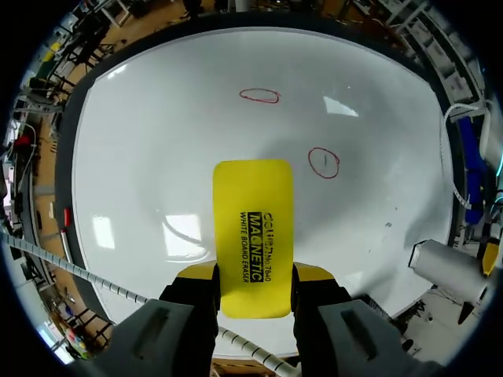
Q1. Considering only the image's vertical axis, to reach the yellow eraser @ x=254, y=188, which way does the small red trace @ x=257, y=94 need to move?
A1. down

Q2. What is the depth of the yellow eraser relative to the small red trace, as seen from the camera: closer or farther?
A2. closer

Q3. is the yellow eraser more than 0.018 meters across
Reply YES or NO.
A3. YES

